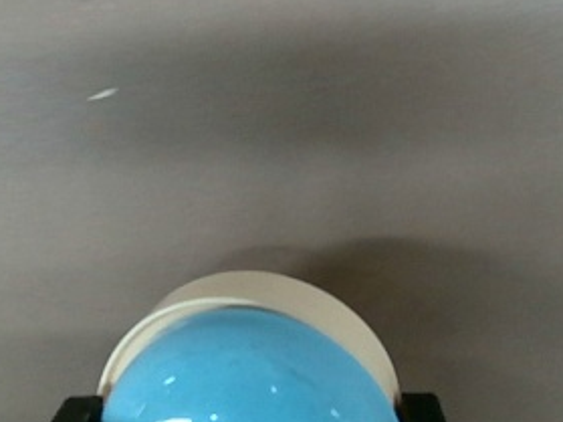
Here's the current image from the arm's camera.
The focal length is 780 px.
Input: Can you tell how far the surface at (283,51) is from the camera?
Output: 0.176 m.
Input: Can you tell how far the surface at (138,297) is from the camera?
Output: 0.197 m.
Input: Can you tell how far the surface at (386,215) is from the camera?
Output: 0.176 m.
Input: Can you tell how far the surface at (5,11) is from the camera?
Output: 0.192 m.
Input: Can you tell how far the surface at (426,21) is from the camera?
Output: 0.167 m.
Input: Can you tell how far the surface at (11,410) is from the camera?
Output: 0.212 m.
